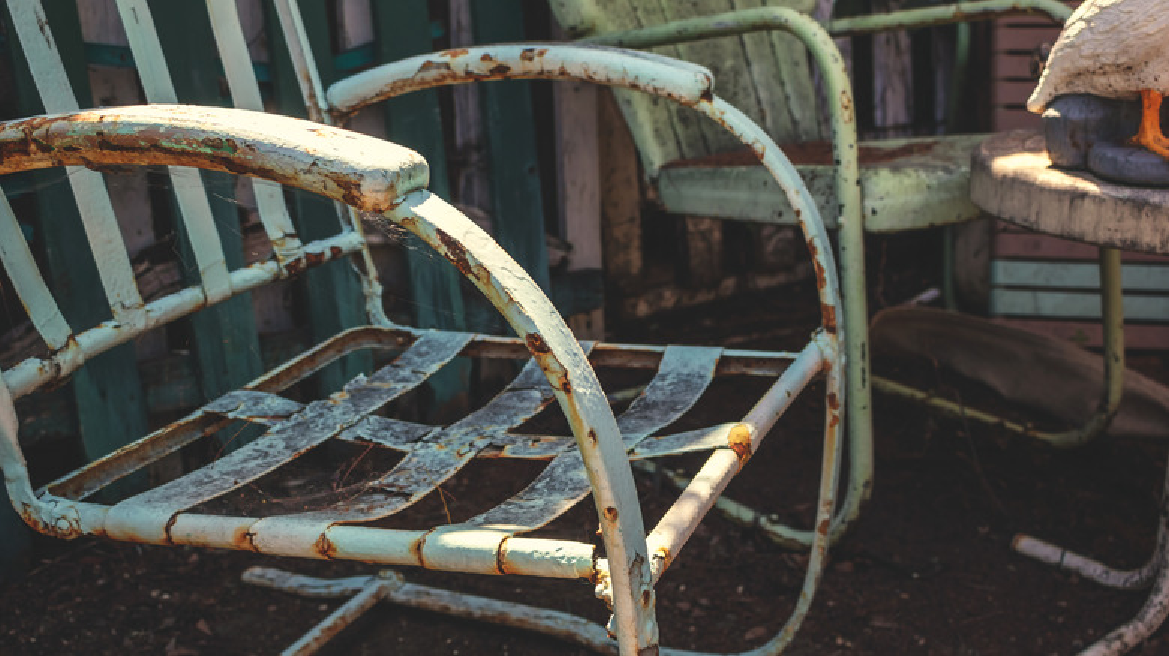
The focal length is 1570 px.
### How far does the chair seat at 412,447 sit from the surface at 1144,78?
Roughly 0.64 meters

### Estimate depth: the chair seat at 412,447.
Roughly 1.27 meters

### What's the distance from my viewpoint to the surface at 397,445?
Roughly 1.28 meters

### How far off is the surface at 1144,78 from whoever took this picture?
Roughly 1.20 meters

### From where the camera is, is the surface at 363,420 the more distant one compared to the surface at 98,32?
No

